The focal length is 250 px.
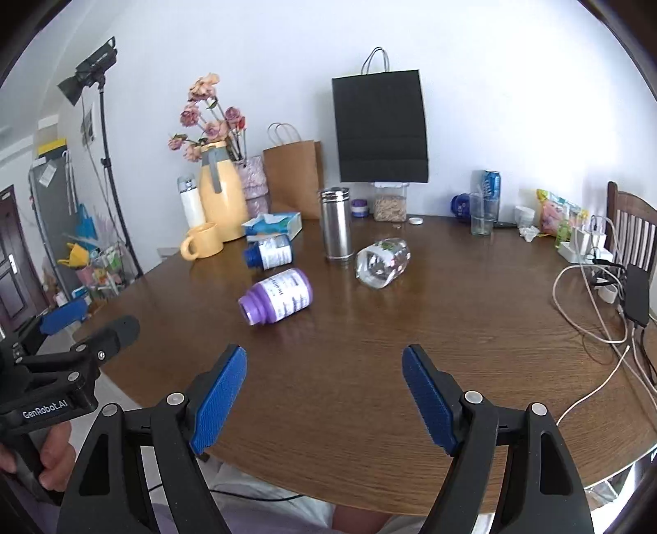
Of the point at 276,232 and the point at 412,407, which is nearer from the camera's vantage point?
the point at 412,407

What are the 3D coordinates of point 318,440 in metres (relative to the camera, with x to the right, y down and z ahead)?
(-0.007, 0.154, 0.204)

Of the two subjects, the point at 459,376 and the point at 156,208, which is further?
the point at 156,208

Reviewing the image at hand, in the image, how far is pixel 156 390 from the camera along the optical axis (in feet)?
0.85

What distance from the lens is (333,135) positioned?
725 mm

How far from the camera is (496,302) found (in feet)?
1.12

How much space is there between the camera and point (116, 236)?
1425mm

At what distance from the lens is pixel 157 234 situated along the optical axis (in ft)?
4.16

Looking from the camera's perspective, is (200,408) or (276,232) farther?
(276,232)

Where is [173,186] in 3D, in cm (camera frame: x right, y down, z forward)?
(-76.7, -46.6, 104.6)

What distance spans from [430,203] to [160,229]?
140.0 centimetres

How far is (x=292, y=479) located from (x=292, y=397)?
9.7 cm

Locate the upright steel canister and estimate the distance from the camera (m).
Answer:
[337,224], 0.473 m

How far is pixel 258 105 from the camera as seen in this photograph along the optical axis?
731mm

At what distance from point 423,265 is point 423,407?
425 millimetres

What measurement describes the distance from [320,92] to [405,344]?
30.58 inches

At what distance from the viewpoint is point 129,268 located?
5.120 feet

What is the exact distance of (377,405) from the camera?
0.23 meters
